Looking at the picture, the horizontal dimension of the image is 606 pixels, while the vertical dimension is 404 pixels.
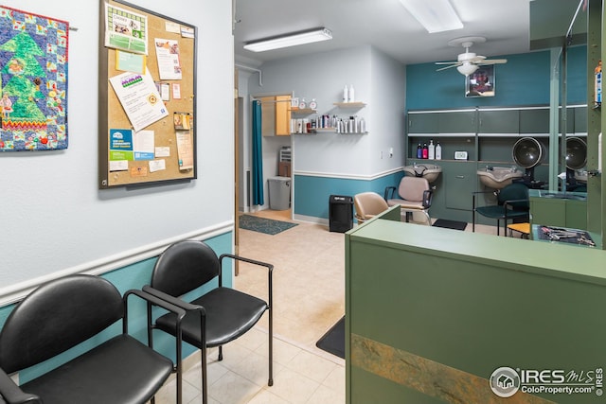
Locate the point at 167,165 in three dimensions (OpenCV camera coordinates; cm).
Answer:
(-74, -20, 199)

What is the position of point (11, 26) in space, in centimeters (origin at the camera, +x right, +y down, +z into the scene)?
(-107, -65, 134)

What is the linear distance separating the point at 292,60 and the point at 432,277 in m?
5.44

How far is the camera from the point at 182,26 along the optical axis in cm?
200

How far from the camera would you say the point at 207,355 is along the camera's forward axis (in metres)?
2.39

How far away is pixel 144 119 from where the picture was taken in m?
1.84

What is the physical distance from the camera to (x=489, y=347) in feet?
3.72

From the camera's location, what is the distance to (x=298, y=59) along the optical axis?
19.3 ft

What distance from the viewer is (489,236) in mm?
1308

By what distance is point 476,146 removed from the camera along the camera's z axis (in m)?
5.76

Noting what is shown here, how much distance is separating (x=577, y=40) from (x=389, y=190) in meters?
3.26

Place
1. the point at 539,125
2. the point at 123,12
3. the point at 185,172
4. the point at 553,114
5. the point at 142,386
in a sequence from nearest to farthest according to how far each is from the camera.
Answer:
1. the point at 142,386
2. the point at 123,12
3. the point at 185,172
4. the point at 553,114
5. the point at 539,125

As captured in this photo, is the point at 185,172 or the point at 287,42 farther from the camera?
the point at 287,42

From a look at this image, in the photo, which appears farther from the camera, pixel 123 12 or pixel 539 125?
pixel 539 125

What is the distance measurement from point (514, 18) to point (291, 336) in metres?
4.17

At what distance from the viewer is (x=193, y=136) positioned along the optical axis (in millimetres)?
2113

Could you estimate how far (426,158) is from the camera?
6418mm

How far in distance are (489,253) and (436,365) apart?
1.39 feet

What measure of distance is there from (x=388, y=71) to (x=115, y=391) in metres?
5.70

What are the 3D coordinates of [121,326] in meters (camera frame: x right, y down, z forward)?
(-0.92, 0.63, 1.86)

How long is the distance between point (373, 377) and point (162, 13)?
2.00 metres

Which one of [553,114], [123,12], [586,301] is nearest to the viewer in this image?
[586,301]
